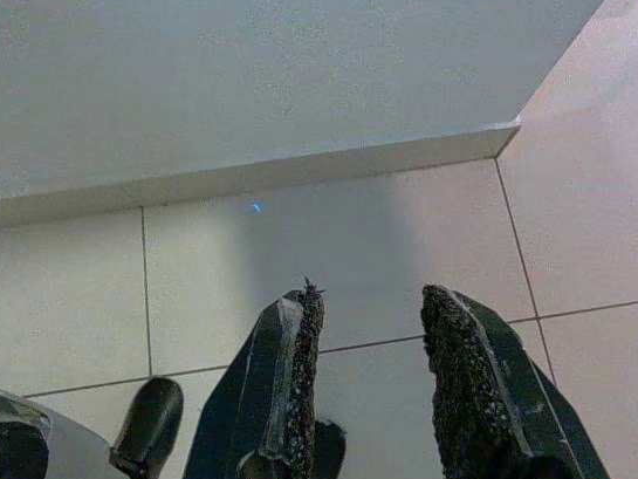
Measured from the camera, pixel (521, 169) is 78.0 cm away.
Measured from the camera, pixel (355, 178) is 77.9 cm away.
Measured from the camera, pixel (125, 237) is 74.8 cm away.
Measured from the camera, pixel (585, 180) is 77.0 cm away.
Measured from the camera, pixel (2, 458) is 30.6 cm away.
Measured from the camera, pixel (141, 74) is 47.6 cm away.
